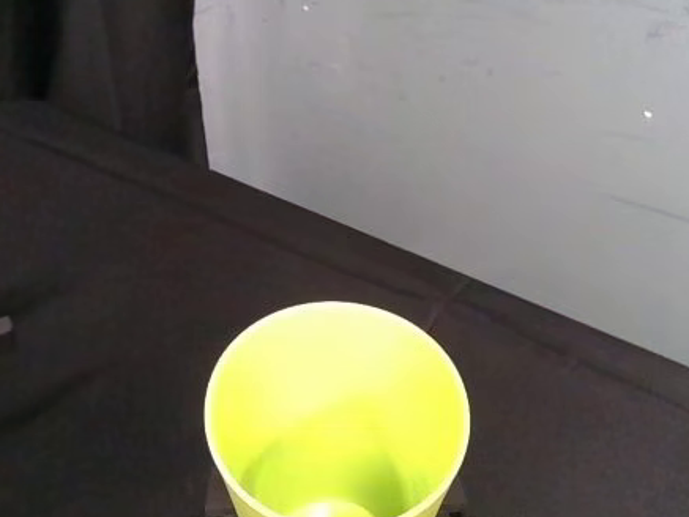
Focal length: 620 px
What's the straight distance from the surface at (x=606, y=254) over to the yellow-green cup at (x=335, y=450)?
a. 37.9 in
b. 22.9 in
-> b. 22.9 in
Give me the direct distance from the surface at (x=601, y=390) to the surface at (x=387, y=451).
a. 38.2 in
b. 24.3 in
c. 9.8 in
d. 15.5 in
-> c. 9.8 in
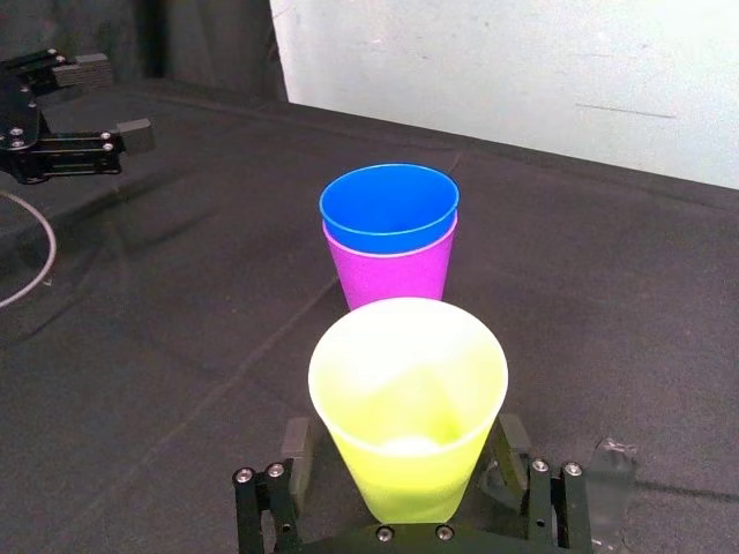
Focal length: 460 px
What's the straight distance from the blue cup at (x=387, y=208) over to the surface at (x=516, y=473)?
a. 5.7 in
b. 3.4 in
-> a. 5.7 in
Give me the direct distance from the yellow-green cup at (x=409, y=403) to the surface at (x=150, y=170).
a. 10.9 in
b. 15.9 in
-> b. 15.9 in
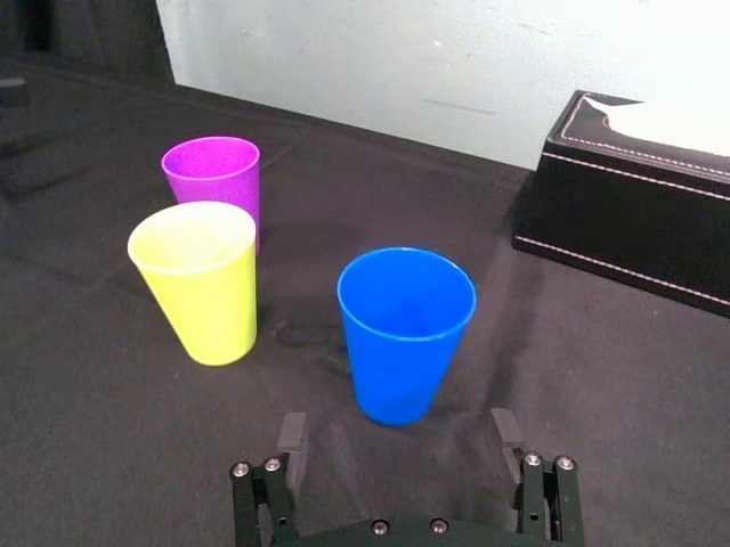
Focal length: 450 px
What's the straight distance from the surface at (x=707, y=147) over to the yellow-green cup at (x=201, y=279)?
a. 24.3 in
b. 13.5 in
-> b. 13.5 in
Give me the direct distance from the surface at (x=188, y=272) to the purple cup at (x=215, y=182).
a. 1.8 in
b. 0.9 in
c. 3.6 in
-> c. 3.6 in
